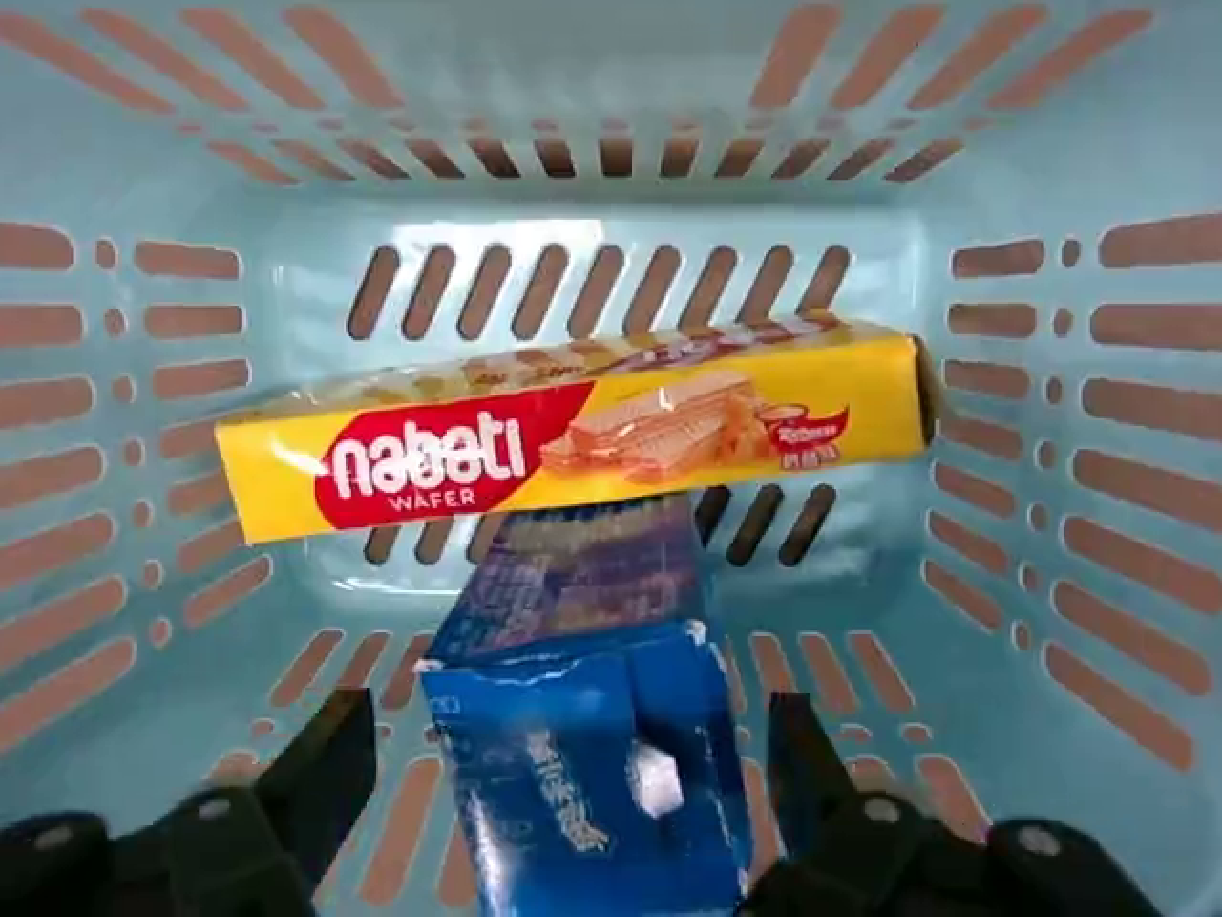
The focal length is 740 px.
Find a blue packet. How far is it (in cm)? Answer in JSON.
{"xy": [592, 784], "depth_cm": 13.6}
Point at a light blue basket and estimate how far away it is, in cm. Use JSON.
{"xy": [1070, 287], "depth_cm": 20.4}
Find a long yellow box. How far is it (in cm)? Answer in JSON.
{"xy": [573, 438], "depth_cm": 20.5}
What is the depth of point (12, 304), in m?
0.180
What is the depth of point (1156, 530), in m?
0.178
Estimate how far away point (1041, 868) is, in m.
0.087
